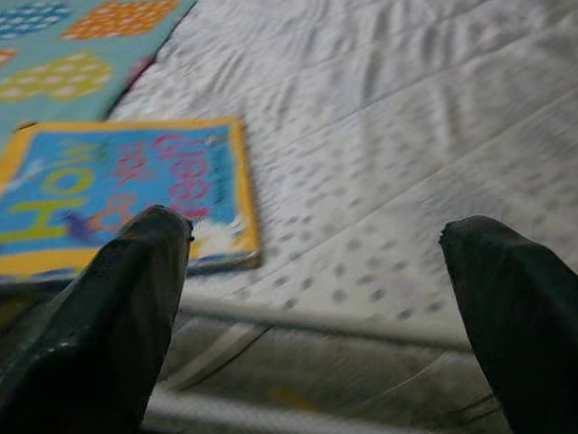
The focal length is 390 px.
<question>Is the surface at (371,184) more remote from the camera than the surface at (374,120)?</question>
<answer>No</answer>
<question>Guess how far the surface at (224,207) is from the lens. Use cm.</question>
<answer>The surface at (224,207) sits about 27.4 cm away.</answer>
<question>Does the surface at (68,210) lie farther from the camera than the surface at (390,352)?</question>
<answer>Yes</answer>
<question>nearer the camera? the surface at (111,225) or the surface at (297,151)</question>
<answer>I'd say the surface at (111,225).</answer>
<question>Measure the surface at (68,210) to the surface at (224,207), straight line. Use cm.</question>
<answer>11.0 cm or so.</answer>
